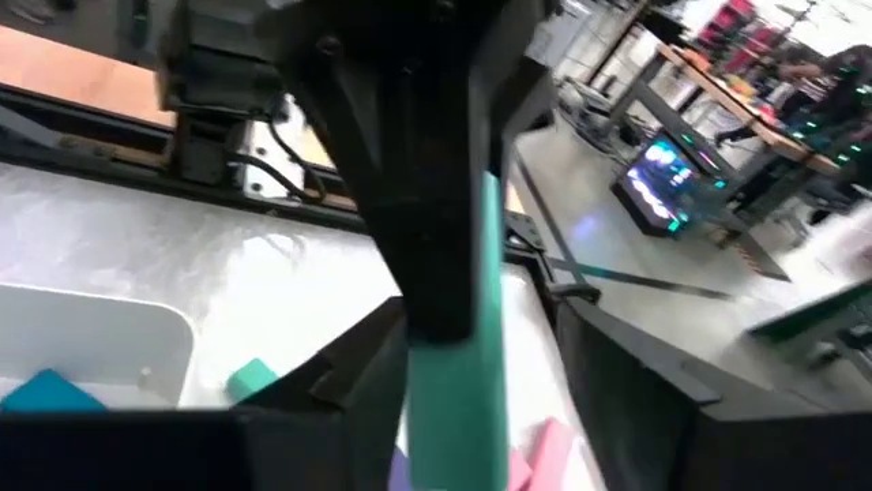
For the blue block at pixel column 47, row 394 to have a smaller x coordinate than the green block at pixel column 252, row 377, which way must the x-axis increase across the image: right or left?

right

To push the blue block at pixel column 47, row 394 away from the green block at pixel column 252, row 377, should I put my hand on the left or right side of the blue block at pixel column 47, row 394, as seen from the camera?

right

